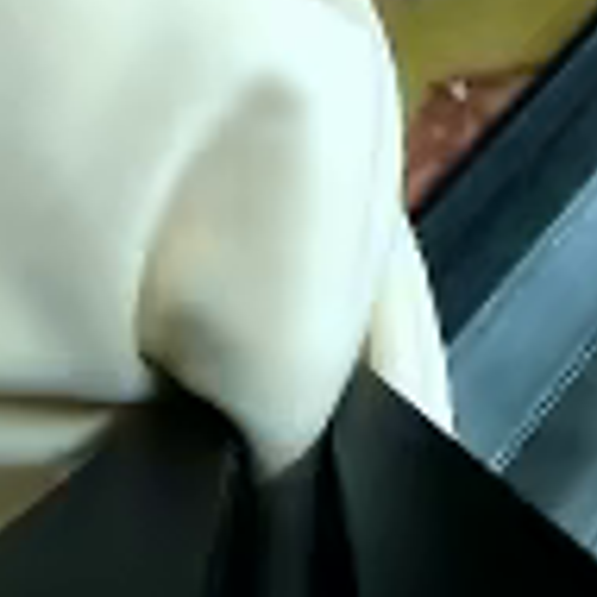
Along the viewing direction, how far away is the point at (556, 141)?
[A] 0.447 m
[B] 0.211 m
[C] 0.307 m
[A] 0.447 m
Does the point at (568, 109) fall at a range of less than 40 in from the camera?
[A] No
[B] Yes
[B] Yes
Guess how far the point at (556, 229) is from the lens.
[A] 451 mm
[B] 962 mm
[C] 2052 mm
[A] 451 mm
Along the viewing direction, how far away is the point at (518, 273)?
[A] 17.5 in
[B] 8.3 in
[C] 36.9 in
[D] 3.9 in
[A] 17.5 in
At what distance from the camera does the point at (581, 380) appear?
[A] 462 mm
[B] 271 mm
[A] 462 mm
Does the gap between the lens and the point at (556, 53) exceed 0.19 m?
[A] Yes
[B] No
[A] Yes
